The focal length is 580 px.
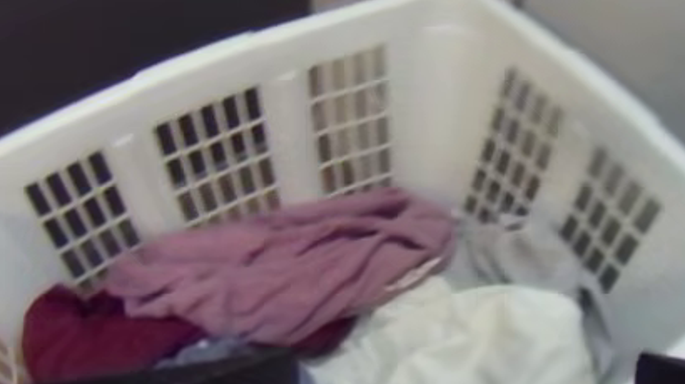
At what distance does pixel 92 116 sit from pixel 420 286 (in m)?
0.312

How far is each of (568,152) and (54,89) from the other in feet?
3.073

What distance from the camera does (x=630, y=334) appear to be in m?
0.418

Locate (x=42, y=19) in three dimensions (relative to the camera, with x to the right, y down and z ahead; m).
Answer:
(-0.542, -0.301, 0.891)

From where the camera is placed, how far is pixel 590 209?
459 millimetres

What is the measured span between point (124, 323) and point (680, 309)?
0.452 m

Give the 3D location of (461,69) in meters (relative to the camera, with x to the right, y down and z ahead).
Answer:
(0.114, -0.121, 0.548)

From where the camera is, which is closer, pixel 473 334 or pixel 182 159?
pixel 473 334

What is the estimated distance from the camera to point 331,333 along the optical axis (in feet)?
1.581

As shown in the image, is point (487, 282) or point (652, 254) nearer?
point (652, 254)

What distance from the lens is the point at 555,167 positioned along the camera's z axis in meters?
0.489

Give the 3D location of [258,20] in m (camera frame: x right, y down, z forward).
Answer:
(-0.180, -0.345, 1.134)

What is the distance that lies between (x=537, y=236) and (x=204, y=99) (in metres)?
0.307

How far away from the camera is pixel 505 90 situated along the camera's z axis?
51.6 cm

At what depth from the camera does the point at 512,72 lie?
1.648 feet

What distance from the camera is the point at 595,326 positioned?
0.421 meters

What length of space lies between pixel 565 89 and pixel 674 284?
0.184m

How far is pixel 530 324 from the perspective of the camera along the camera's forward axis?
0.407 m

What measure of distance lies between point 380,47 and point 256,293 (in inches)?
9.84

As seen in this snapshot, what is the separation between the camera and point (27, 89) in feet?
3.171

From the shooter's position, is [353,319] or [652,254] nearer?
[652,254]

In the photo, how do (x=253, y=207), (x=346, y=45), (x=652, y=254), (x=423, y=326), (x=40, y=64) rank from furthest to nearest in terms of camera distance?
(x=40, y=64) > (x=253, y=207) > (x=346, y=45) > (x=423, y=326) > (x=652, y=254)

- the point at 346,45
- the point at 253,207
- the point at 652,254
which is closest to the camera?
the point at 652,254
